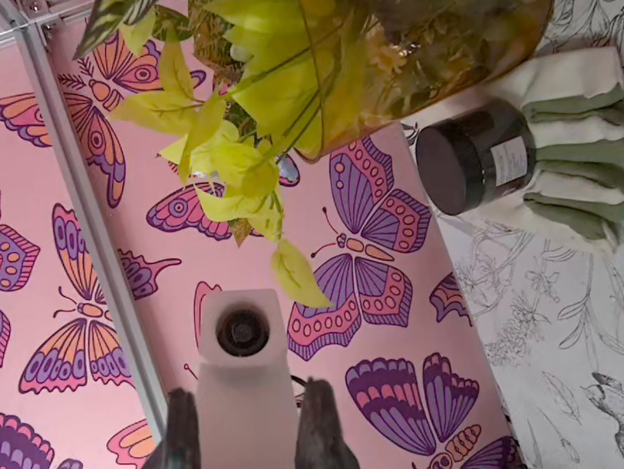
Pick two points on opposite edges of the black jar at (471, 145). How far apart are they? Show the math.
Real span ≈ 6.3 cm
Edge pixels: (460, 115), (492, 199)
Apparent span = sqrt((492 - 460)^2 + (199 - 115)^2) = 90 px
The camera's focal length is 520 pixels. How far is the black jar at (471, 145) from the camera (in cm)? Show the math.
Depth = focal length * real span / apparent span = 520 * 6.3 / 90 = 36.4 cm
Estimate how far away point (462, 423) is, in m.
0.687
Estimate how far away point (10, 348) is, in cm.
67.0
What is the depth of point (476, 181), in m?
0.378
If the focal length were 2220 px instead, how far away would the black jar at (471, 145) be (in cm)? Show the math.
Depth = focal length * real span / apparent span = 2220 * 6.3 / 90 = 155.4 cm
